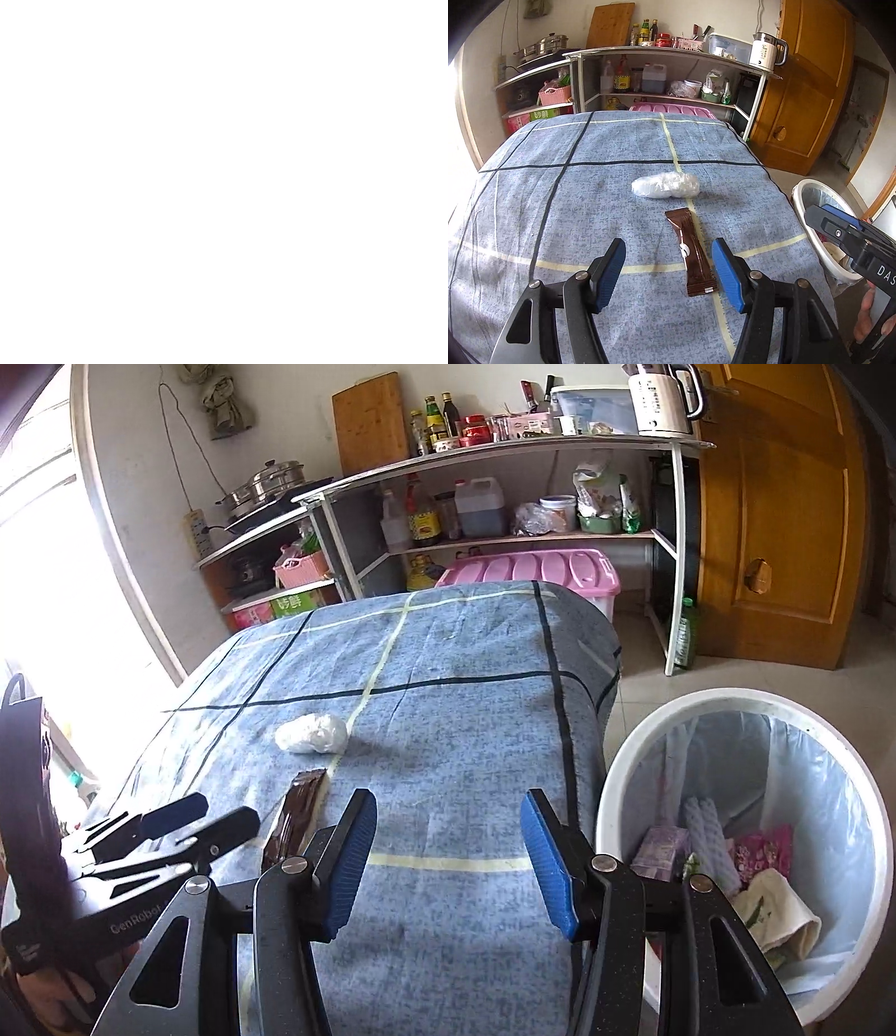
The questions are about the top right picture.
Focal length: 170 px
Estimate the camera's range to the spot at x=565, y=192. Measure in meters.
About 0.185 meters

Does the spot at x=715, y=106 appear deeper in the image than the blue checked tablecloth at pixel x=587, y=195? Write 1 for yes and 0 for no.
1

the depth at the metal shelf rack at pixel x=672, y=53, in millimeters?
About 655 millimeters

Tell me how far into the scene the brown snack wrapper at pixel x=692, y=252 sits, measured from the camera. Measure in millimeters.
About 146 millimeters

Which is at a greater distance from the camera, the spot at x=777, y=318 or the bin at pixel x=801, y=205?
The bin at pixel x=801, y=205

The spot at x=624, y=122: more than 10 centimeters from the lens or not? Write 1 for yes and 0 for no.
1

